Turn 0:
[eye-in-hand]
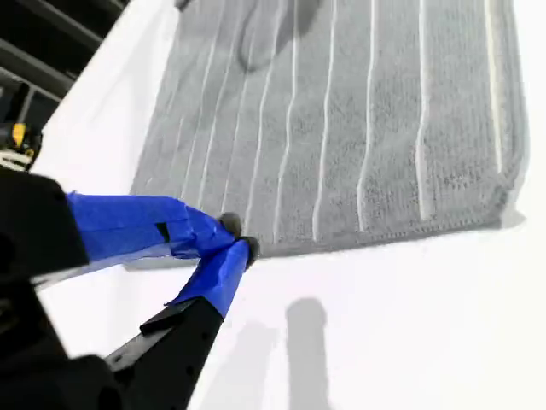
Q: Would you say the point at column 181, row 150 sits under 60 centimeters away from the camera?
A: Yep.
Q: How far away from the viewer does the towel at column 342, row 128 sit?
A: About 17.9 centimeters.
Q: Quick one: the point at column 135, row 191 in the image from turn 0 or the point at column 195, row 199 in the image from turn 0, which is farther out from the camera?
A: The point at column 135, row 191 in the image from turn 0.
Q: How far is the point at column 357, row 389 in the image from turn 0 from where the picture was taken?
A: About 13.5 centimeters.
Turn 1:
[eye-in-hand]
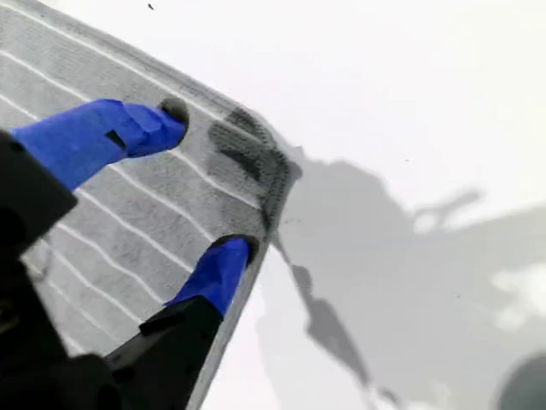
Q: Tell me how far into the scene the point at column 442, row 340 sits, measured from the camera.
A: About 13.9 centimeters.
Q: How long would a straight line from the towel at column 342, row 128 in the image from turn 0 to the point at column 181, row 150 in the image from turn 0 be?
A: About 15.1 centimeters.
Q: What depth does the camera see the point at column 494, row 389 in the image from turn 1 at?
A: About 13.3 centimeters.
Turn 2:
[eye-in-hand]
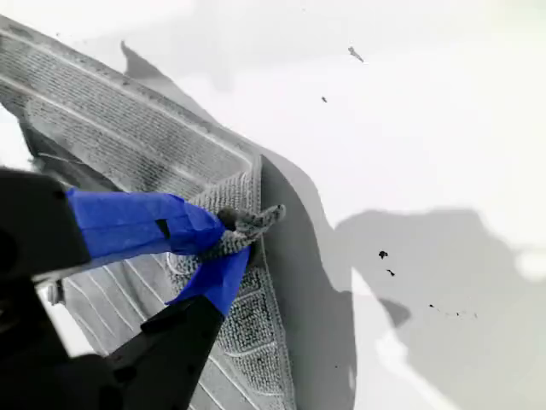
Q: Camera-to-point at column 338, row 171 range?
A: About 15.4 centimeters.
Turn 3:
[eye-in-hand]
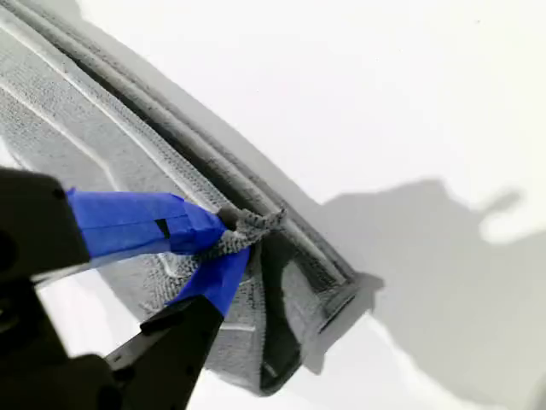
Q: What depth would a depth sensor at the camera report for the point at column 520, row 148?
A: About 11.9 centimeters.
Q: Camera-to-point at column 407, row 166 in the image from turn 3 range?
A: About 13.7 centimeters.
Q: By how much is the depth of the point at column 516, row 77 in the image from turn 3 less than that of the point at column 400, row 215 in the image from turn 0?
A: 2.8 centimeters.
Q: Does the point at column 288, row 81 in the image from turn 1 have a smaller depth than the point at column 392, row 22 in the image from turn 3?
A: Nope.
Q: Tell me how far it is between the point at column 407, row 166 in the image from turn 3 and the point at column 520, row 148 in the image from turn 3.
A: About 3.4 centimeters.
